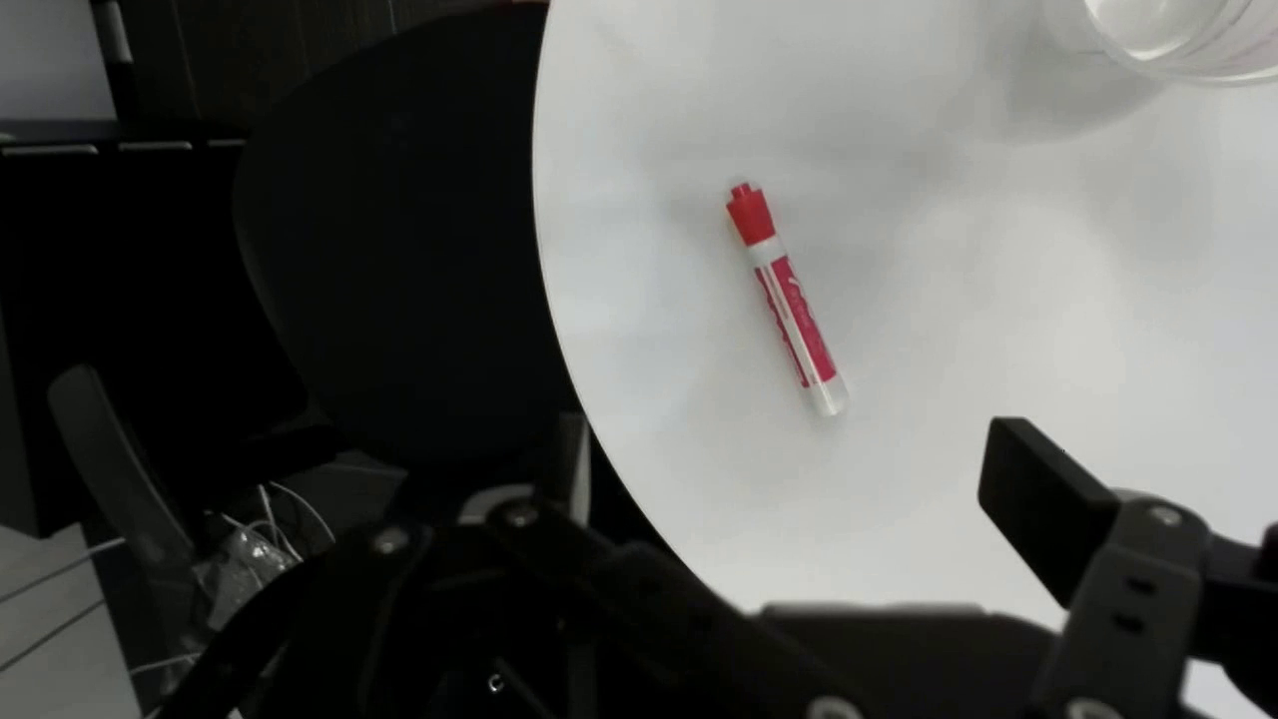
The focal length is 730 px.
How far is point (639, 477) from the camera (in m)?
0.423
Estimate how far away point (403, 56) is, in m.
0.663
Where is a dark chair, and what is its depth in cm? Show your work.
Pixel: (399, 251)
Endpoints: (383, 41), (416, 468)
Size in pixels = √((416 − 383)² + (468 − 41)²) = 428 px
True size ≈ 42.7 cm
Depth = focal length × true size / size in pixels = 730 × 42.7 / 428 = 72.8 cm
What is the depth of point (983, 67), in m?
0.314
